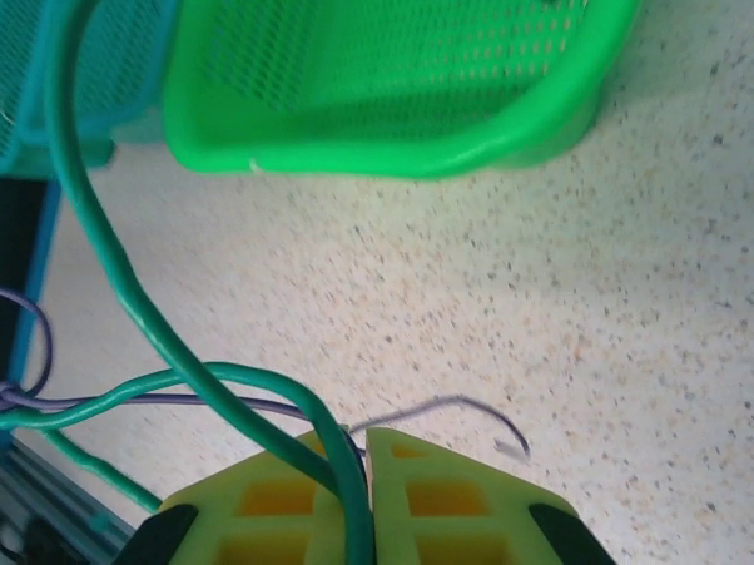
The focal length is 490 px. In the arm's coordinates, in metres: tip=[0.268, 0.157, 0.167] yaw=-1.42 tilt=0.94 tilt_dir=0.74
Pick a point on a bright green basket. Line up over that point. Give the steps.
Bright green basket: pixel (368, 69)
Where the gripper would land: (581, 422)
Gap right in the image ≈ -0.103 m
Gap up in the image ≈ 0.224 m
Image right, in the arm's axes = (cos(yaw), sin(yaw)) = (cos(-1.42), sin(-1.42)) = (0.150, -0.989)
Image up, in the arm's axes = (-sin(yaw), cos(yaw)) = (0.989, 0.150)
Move = gap right · image right + gap up · image up = -0.103 · (0.150, -0.989) + 0.224 · (0.989, 0.150) = (0.206, 0.135) m
New position = tip + move = (0.268, 0.157) + (0.206, 0.135) = (0.474, 0.292) m
Length of the move = √(0.206² + 0.135²) = 0.246 m
Lined up to begin with (within 0.02 m)? 0.246 ≥ 0.02, so no
